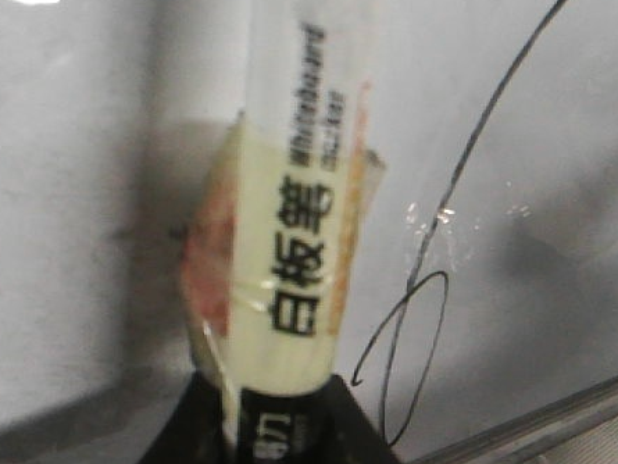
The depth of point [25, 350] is 10.3 cm.
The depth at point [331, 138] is 7.9 cm.
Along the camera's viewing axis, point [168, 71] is 9.5 cm out.
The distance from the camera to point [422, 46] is 12.1 cm.
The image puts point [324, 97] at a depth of 7.9 cm.
